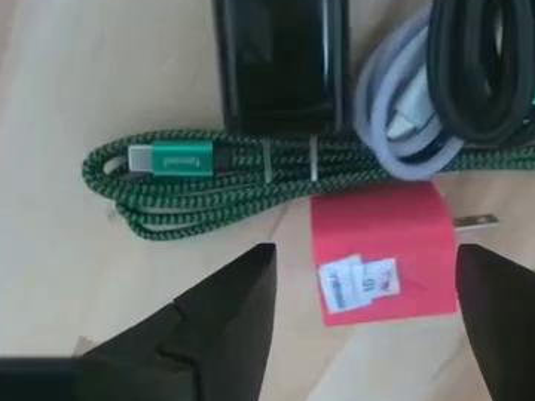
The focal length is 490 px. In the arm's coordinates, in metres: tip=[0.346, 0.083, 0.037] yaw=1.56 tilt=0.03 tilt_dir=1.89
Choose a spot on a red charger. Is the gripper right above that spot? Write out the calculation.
Red charger: pixel (384, 262)
Going straight down, the gripper lands at: (358, 211)
Offset right in the image ≈ 0.007 m
Offset up in the image ≈ -0.013 m
Image right, in the arm's axes = (cos(yaw), sin(yaw)) = (cos(1.56), sin(1.56)) = (0.011, 1.000)
Image up, in the arm's axes = (-sin(yaw), cos(yaw)) = (-1.000, 0.011)
Move = offset right · image right + offset up · image up = 0.007 · (0.011, 1.000) + (-0.013) · (-1.000, 0.011) = (0.013, 0.007) m
Goal = tip + move = (0.346, 0.083) + (0.013, 0.007) = (0.359, 0.090) m
Distance to move = √(0.013² + 0.007²) = 0.015 m
Lined up (within 0.02 m)? 0.015 < 0.02, so yes
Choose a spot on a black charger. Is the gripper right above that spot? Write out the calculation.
Black charger: pixel (280, 45)
Going straight down, the gripper lands at: (358, 211)
Offset right in the image ≈ -0.020 m
Offset up in the image ≈ 0.045 m
Image right, in the arm's axes = (cos(yaw), sin(yaw)) = (cos(1.56), sin(1.56)) = (0.011, 1.000)
Image up, in the arm's axes = (-sin(yaw), cos(yaw)) = (-1.000, 0.011)
Move = offset right · image right + offset up · image up = -0.020 · (0.011, 1.000) + 0.045 · (-1.000, 0.011) = (-0.045, -0.020) m
Goal = tip + move = (0.346, 0.083) + (-0.045, -0.020) = (0.301, 0.063) m
Distance to move = √((-0.045)² + (-0.020)²) = 0.049 m
Lined up (within 0.02 m)? 0.049 ≥ 0.02, so no
